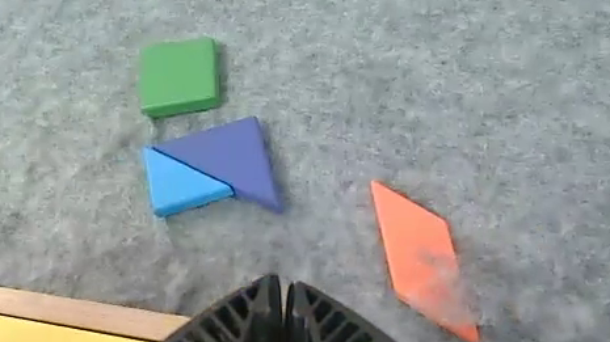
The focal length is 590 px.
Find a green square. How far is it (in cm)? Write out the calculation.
Position in the image: (177, 76)
Edge pixels: (137, 82), (221, 73)
Apparent size = √((221 - 137)² + (82 - 73)²) = 84 px
Physical size ≈ 4.0 cm
Distance = focal length · physical size / apparent size = 590 · 4.0 / 84 = 28.1 cm
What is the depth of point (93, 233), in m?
0.26
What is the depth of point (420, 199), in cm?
24.7
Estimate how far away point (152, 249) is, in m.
0.25
